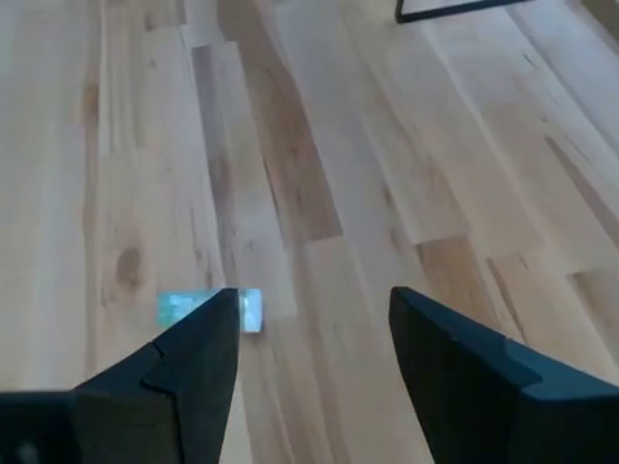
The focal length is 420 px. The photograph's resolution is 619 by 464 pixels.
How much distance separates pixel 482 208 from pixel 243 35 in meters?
0.27

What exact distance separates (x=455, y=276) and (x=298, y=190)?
0.414 feet

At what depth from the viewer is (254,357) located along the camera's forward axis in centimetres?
25.6

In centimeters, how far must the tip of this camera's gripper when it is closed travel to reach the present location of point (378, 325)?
16.8

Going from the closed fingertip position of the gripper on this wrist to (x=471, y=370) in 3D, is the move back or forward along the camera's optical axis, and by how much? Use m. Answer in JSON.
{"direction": "back", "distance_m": 0.038}

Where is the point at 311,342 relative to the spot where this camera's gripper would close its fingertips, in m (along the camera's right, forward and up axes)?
(-0.002, 0.152, -0.050)

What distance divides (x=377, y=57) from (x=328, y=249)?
203 millimetres

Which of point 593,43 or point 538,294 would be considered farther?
point 593,43

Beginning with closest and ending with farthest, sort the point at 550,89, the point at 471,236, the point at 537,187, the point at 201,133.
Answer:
the point at 471,236
the point at 537,187
the point at 201,133
the point at 550,89

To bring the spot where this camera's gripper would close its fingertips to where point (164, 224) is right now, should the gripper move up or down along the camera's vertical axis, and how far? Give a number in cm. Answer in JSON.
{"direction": "up", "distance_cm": 2.4}

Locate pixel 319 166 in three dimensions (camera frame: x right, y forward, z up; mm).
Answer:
(7, 327, 51)

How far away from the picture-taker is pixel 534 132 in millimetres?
345

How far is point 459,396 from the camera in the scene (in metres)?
0.07

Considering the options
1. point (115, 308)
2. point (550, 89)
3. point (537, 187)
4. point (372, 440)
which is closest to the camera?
point (372, 440)

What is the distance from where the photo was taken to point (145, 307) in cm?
27.0

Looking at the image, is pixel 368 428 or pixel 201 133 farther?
pixel 201 133

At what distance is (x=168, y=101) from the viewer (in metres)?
0.36

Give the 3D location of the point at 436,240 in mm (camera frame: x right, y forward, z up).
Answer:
(88, 297, -6)

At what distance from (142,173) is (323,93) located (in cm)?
16.7

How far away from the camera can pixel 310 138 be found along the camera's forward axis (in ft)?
1.12

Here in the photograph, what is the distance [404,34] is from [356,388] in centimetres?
32.7

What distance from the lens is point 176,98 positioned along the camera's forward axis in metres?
0.36

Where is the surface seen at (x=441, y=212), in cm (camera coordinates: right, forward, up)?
(9.5, 30.9, 1.4)

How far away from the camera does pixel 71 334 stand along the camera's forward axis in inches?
10.23

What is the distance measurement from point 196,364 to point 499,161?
320 mm

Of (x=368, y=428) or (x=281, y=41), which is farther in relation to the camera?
(x=281, y=41)

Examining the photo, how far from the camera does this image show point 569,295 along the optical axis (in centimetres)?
28.0
